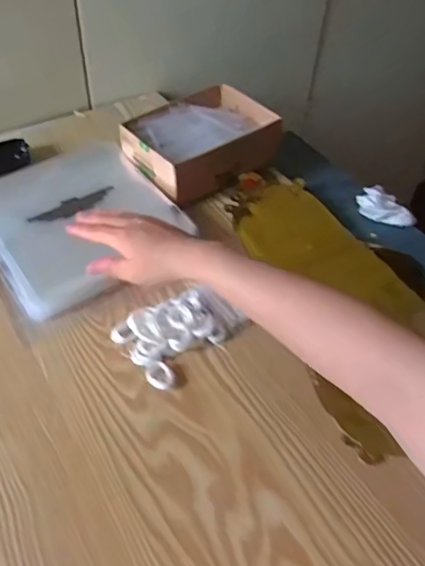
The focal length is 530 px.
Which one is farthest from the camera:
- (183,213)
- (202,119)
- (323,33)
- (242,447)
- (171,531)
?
(323,33)

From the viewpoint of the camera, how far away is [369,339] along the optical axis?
14.73 inches

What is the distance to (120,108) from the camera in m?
0.848

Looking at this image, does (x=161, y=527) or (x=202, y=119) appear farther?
(x=202, y=119)

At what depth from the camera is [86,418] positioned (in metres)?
0.493

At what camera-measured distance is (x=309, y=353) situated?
41.2 cm

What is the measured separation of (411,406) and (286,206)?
37.9 centimetres

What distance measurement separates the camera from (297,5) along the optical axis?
1006mm

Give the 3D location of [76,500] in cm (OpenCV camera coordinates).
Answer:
(-11.4, 18.1, 44.5)

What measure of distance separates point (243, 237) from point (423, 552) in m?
0.367

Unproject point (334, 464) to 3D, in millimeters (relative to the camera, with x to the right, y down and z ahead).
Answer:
(106, 159, 484)

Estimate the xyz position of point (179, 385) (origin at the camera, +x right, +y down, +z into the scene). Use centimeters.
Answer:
(-3.2, 9.8, 51.8)

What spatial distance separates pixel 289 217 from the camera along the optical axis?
2.264 ft

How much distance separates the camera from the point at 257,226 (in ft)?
2.248

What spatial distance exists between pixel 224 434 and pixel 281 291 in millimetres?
162

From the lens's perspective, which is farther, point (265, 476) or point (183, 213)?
point (183, 213)

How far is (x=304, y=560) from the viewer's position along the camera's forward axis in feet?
1.412

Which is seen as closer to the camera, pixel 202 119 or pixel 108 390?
pixel 108 390

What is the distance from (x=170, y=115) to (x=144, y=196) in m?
0.134

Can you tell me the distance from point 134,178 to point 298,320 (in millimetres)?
372

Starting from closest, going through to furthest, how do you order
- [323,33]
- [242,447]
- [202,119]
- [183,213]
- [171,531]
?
[171,531] → [242,447] → [183,213] → [202,119] → [323,33]

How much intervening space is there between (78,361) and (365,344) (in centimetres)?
29.0

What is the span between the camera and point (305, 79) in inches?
43.42
